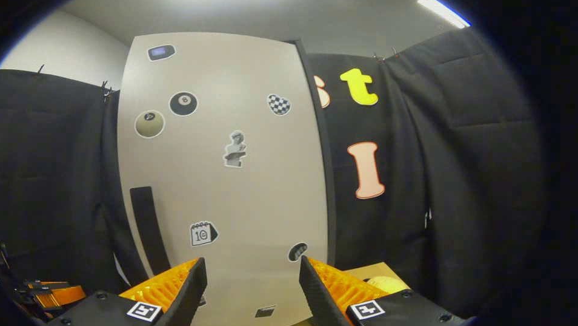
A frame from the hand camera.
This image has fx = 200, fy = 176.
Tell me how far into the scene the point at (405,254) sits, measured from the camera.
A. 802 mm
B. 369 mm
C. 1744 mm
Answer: A
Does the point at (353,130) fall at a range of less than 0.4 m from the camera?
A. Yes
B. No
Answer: B
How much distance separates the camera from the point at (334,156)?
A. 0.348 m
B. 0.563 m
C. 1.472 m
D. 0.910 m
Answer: D
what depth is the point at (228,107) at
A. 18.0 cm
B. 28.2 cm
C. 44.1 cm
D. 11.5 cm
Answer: B
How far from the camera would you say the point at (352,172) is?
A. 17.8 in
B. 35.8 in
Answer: B
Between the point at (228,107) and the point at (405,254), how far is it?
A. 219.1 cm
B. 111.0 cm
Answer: B
